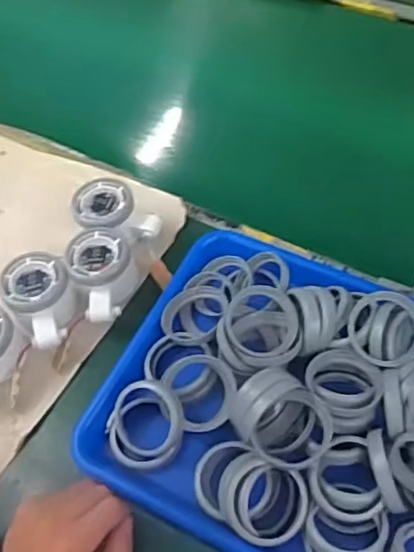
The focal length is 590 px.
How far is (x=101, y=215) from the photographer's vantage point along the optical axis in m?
0.544

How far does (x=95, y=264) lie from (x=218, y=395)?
0.514ft

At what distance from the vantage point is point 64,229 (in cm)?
60.2

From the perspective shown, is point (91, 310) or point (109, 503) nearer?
point (109, 503)

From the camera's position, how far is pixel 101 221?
544mm

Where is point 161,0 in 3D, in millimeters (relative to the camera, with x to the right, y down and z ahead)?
(-96, -585, 1256)

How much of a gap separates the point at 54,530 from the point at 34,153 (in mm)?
411

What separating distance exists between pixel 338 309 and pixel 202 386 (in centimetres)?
12.8

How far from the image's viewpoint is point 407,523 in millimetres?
403

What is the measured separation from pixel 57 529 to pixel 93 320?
0.174 metres

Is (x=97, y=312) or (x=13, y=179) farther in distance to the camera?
(x=13, y=179)

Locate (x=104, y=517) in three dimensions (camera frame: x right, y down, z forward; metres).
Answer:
(-0.071, 0.168, 0.416)

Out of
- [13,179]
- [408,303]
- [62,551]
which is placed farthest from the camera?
[13,179]

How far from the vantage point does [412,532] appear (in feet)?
1.314

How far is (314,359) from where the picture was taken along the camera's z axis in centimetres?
45.5

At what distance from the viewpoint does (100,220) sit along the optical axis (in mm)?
543

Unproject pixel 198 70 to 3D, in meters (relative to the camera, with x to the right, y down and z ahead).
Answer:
(-0.018, -0.487, 1.398)

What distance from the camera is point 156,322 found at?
1.665ft

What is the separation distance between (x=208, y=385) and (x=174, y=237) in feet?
0.541

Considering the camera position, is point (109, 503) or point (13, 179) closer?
point (109, 503)

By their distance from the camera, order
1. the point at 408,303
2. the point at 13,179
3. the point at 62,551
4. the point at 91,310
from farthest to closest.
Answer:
1. the point at 13,179
2. the point at 91,310
3. the point at 408,303
4. the point at 62,551

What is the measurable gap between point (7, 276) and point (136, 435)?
0.175m

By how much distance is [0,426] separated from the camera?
49.7 cm
